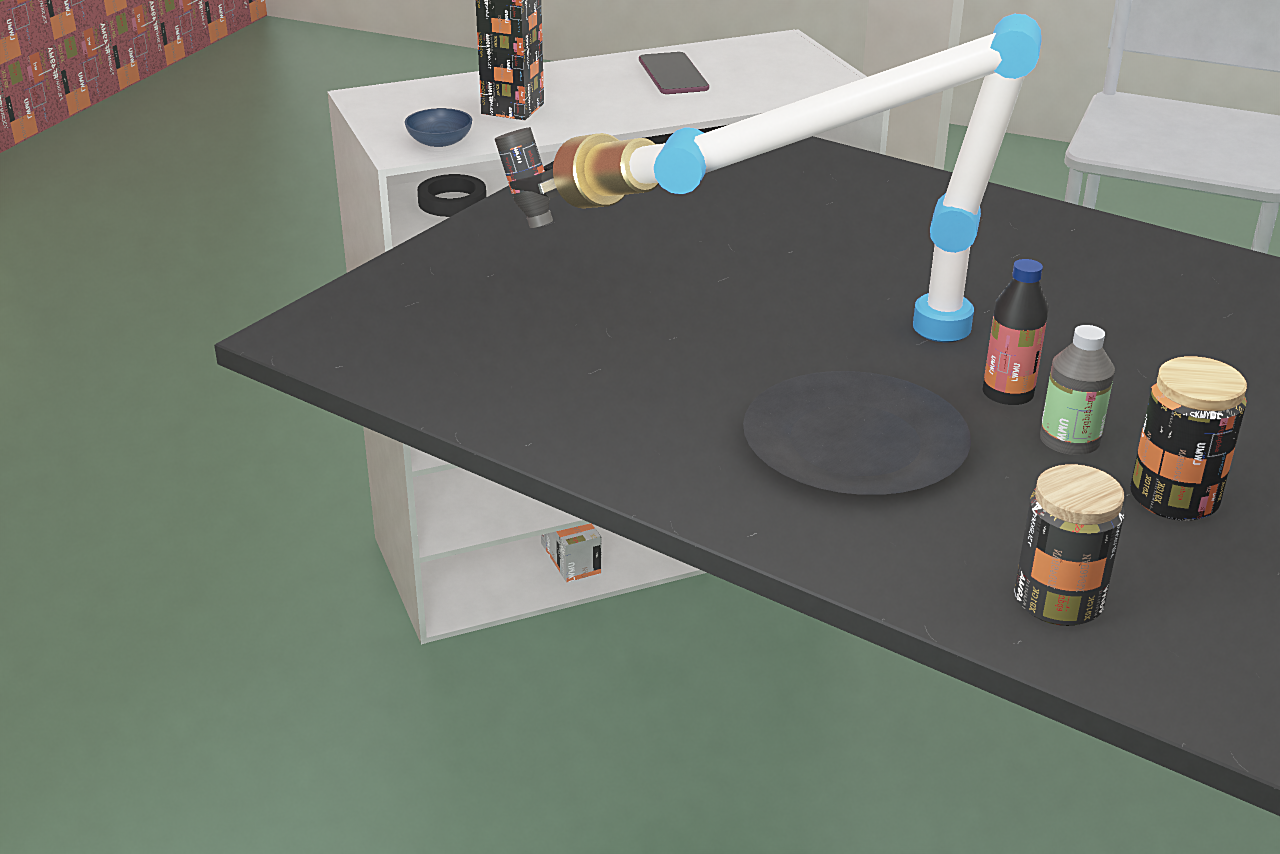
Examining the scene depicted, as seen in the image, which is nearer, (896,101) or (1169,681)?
(1169,681)

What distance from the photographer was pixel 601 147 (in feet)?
5.702

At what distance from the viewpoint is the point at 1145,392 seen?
5.723 ft

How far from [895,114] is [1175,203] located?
3.305ft

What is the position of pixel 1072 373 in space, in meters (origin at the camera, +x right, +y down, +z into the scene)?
(0.441, -0.055, 1.595)

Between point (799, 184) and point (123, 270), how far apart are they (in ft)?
6.872

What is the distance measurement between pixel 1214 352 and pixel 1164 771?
2.720ft

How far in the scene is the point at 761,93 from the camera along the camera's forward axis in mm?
2387

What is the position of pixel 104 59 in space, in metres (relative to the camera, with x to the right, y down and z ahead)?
(-1.573, -1.079, 4.592)

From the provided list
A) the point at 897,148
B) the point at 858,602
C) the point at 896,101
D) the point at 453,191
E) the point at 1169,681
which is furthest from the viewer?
the point at 897,148

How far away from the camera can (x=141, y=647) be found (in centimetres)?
258.9

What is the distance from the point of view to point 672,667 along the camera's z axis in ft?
8.387

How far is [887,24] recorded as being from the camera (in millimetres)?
3413

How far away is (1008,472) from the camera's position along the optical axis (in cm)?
161.1

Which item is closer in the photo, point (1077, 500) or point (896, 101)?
point (1077, 500)

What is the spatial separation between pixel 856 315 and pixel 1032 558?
56.7 cm

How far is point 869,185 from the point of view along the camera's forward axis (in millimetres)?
2206

